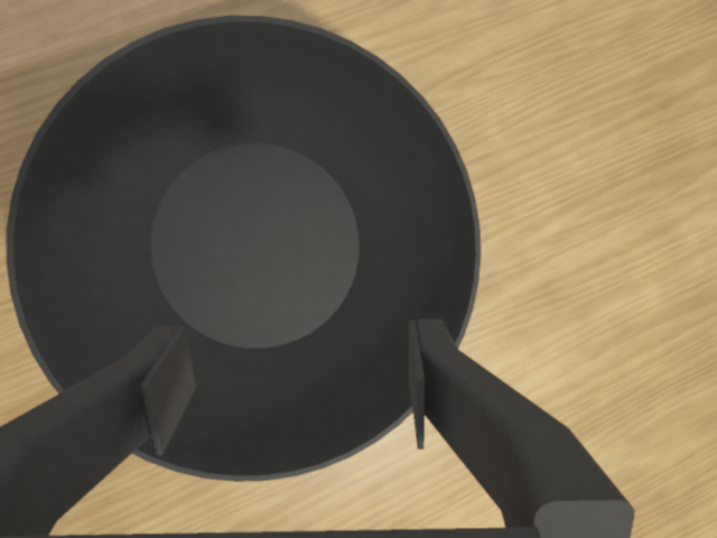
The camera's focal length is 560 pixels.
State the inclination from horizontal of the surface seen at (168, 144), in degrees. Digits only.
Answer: 51
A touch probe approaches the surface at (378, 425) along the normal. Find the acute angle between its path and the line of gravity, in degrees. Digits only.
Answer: 84
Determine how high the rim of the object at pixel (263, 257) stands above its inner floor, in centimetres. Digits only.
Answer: 8.8
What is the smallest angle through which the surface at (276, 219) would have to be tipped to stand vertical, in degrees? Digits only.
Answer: 90
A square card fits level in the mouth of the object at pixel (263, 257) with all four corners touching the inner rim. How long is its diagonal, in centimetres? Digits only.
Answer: 22.4
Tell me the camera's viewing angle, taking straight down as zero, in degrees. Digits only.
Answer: 13
